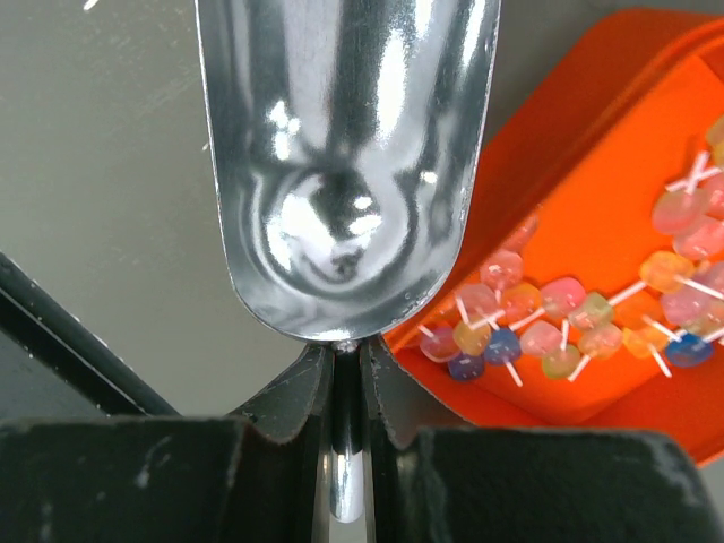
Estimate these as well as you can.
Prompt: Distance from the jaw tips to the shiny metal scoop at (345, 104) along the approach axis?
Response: around 2.1 cm

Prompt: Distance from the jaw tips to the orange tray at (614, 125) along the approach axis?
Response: around 3.9 cm

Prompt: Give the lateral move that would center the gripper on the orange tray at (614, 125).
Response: 8.0 cm to the right

